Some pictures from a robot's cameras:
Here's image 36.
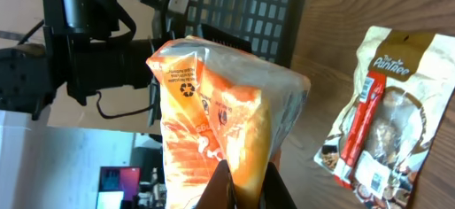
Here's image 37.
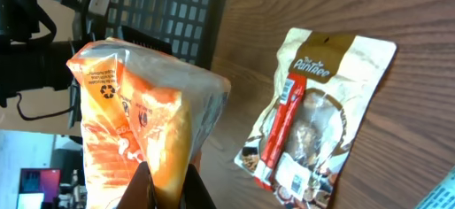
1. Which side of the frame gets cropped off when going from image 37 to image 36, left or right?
right
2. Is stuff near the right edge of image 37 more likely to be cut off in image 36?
yes
